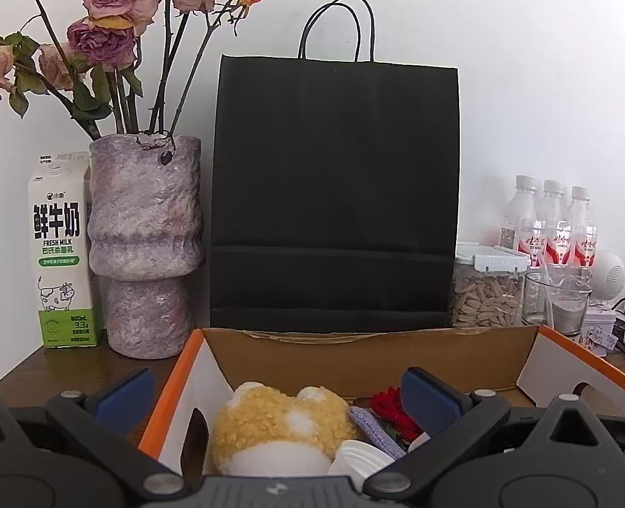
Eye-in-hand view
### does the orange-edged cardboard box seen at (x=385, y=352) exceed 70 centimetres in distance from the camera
Nope.

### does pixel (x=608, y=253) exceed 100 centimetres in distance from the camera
Nope.

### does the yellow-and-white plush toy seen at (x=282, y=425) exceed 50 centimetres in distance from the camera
Nope.

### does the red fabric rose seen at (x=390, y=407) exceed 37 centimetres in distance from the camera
Nope.

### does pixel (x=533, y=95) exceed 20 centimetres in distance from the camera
Yep.

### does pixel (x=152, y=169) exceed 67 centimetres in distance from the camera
Nope.

